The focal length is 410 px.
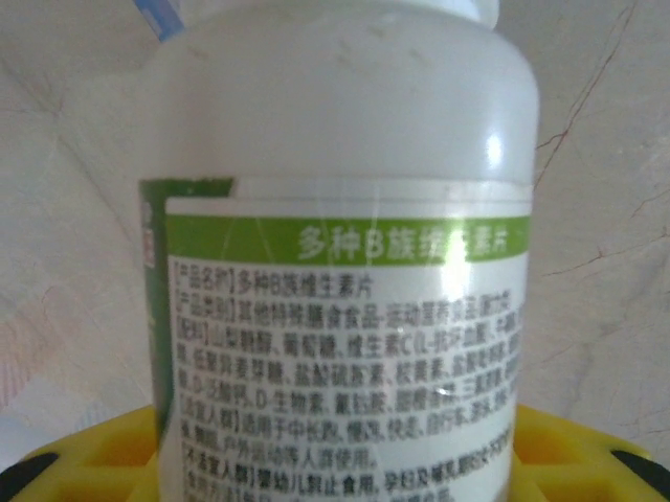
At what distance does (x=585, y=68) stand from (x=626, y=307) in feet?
0.243

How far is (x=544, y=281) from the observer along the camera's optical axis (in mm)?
122

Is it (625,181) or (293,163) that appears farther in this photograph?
(625,181)

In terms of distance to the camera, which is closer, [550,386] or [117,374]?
[550,386]

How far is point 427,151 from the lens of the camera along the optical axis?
0.046m

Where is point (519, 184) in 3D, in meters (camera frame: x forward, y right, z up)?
(0.053, 0.025, 0.009)

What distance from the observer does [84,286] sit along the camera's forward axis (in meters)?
0.206

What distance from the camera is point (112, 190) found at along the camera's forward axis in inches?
5.91

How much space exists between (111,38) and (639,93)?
0.126 meters

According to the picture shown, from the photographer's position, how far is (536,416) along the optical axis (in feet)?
0.237

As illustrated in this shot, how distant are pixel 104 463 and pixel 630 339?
5.68 inches

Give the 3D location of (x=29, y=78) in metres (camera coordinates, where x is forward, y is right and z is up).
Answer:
(0.125, -0.092, 0.053)

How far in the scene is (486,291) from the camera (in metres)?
0.050

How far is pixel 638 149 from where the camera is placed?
0.089 m

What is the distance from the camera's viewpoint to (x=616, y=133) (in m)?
0.089

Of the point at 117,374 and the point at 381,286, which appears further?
the point at 117,374

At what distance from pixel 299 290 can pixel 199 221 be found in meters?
0.015
